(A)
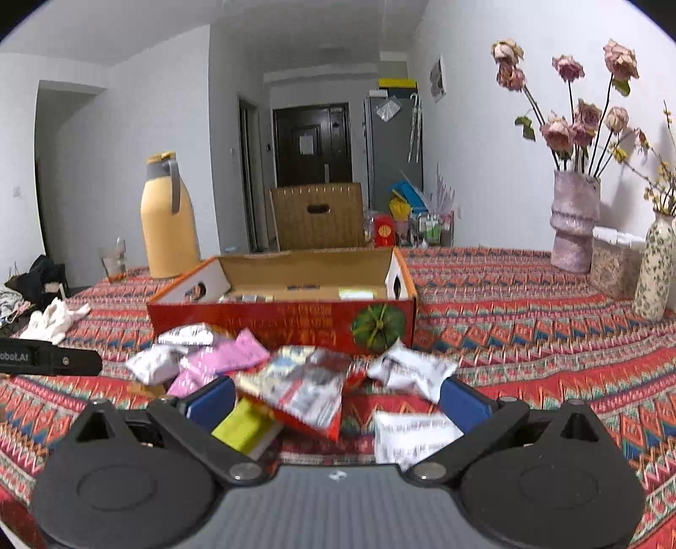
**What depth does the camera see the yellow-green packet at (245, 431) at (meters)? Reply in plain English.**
From the viewpoint of this photo, the yellow-green packet at (245, 431) is 0.21 meters away.

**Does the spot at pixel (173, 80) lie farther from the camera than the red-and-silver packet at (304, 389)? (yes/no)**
yes

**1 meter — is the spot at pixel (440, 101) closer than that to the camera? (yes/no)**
no

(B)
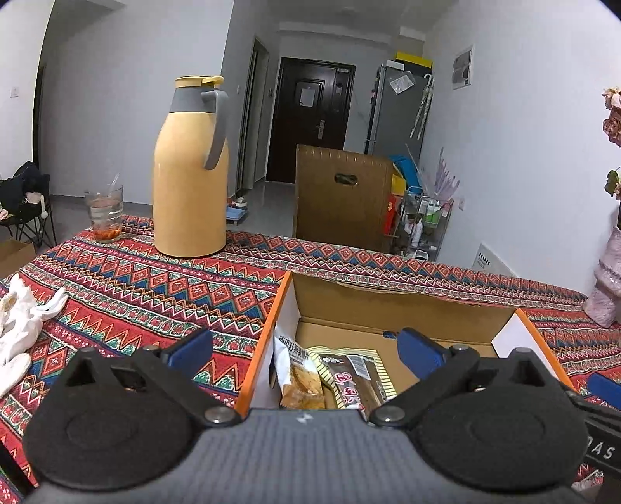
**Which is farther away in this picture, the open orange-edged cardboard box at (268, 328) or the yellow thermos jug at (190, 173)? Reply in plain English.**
Out of the open orange-edged cardboard box at (268, 328) and the yellow thermos jug at (190, 173), the one further from the camera is the yellow thermos jug.

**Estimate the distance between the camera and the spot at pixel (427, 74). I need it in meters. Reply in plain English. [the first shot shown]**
The spot at pixel (427, 74) lies at roughly 2.12 meters from the camera.

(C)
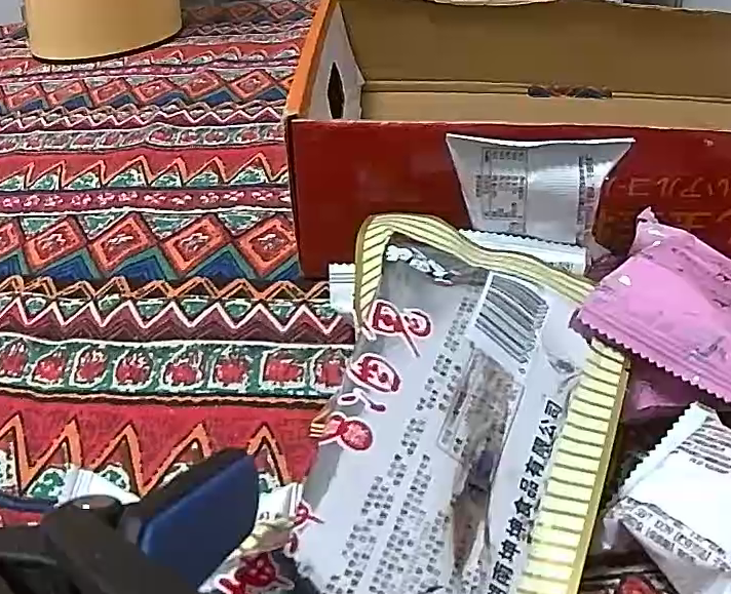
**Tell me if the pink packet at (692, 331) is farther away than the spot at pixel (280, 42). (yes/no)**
no

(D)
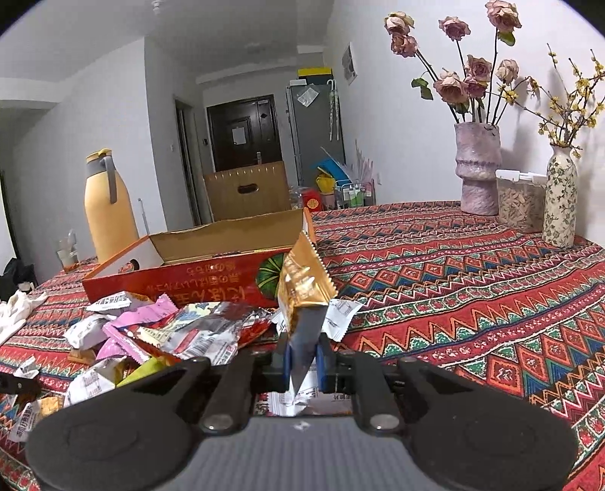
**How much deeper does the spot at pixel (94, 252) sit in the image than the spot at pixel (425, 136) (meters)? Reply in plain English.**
The depth offset of the spot at pixel (94, 252) relative to the spot at pixel (425, 136) is 1.63 meters.

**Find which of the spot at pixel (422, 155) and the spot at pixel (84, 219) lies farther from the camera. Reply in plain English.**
Of the two, the spot at pixel (422, 155) and the spot at pixel (84, 219), the farther is the spot at pixel (84, 219).

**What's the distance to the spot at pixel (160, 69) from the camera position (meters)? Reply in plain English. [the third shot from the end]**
The camera sees the spot at pixel (160, 69) at a depth of 2.11 meters.

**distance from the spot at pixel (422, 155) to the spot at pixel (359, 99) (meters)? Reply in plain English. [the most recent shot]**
The 3D distance between the spot at pixel (422, 155) and the spot at pixel (359, 99) comes to 1.17 meters.

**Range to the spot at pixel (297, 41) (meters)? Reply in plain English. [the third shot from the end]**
The spot at pixel (297, 41) sits 3.65 meters from the camera.

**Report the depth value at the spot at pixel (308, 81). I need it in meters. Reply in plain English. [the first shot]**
The depth at the spot at pixel (308, 81) is 3.96 meters.

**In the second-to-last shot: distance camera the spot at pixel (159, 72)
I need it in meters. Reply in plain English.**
The image puts the spot at pixel (159, 72) at a depth of 0.55 meters.

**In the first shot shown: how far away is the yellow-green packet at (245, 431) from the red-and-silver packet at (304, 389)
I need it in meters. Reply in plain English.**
The distance from the red-and-silver packet at (304, 389) to the yellow-green packet at (245, 431) is 0.05 meters.

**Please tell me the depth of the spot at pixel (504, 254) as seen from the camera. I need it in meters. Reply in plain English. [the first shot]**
The camera is separated from the spot at pixel (504, 254) by 0.73 meters.

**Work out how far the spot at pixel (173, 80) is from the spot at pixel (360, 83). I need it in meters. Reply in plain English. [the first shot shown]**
A straight line from the spot at pixel (173, 80) to the spot at pixel (360, 83) would be 2.90 meters long.

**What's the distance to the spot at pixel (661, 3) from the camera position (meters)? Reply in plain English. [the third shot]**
The spot at pixel (661, 3) appears at a camera distance of 1.98 meters.

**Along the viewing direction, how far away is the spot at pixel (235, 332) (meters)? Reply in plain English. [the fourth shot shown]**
Looking through the camera, the spot at pixel (235, 332) is about 0.20 meters away.

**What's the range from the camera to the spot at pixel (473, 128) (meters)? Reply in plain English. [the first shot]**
The estimated depth of the spot at pixel (473, 128) from the camera is 1.45 meters.

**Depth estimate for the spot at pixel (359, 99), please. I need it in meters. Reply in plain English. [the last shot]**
From the lens, the spot at pixel (359, 99) is about 2.08 meters away.

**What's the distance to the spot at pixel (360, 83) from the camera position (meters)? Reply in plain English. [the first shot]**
The estimated depth of the spot at pixel (360, 83) from the camera is 3.94 meters.

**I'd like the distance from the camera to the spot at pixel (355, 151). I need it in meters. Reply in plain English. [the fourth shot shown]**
Judging by eye, the spot at pixel (355, 151) is 2.56 meters from the camera.

